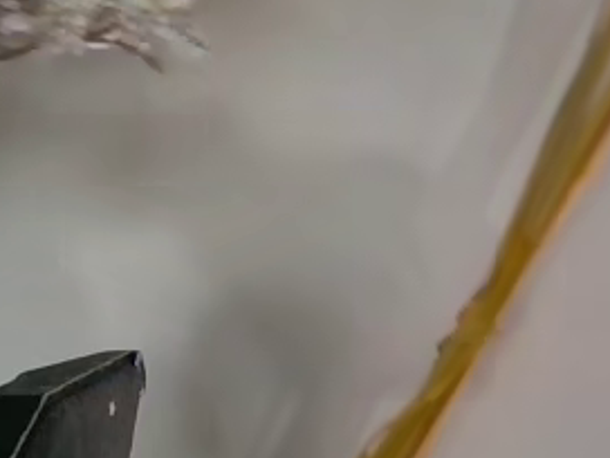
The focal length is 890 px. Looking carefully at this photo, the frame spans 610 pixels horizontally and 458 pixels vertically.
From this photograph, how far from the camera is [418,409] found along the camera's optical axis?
0.137 m

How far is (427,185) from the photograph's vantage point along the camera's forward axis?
14.7 cm

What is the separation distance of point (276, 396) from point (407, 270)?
2.9cm

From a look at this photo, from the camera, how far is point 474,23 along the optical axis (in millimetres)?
155

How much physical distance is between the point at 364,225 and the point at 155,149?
1.41 inches

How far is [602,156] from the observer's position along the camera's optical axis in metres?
0.150

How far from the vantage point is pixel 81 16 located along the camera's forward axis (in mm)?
125

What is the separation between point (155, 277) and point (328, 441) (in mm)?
37

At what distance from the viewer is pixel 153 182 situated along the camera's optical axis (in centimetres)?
14.4

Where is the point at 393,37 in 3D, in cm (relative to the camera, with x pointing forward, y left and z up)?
(15.3, -1.5, 3.2)

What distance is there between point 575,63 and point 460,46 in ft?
0.067

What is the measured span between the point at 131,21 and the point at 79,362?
0.166 ft

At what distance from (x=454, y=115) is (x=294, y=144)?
28mm

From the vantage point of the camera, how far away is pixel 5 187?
0.140 metres

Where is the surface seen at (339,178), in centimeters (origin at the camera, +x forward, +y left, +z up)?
(14.7, -0.6, 0.8)

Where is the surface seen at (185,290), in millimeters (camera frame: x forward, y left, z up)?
(140, 19, -10)

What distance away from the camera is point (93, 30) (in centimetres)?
12.6

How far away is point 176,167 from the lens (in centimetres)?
14.5
